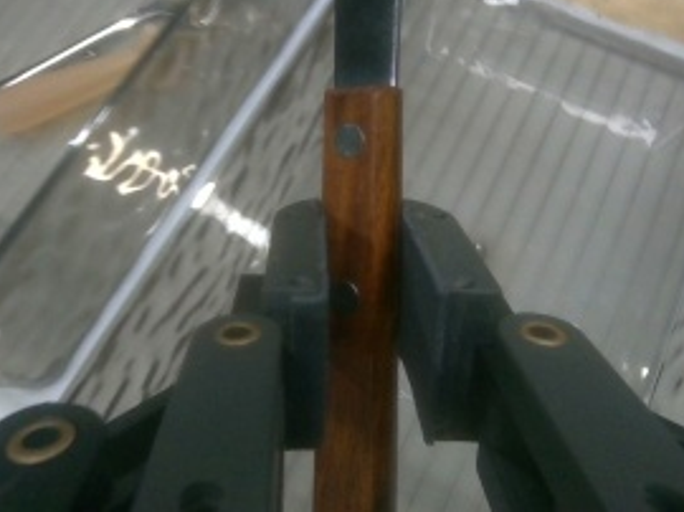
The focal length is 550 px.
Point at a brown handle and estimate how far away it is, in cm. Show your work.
Position in the image: (19, 107)
Edges: (67, 67), (82, 105)
Apparent size = sqrt((82 - 67)^2 + (105 - 67)^2) = 41 px
Physical size ≈ 1.6 cm
Distance from the camera = focal length * physical size / apparent size = 550 * 1.6 / 41 = 21.5 cm
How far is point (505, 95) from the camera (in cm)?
23.8
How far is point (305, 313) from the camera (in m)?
0.066
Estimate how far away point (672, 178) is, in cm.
22.3
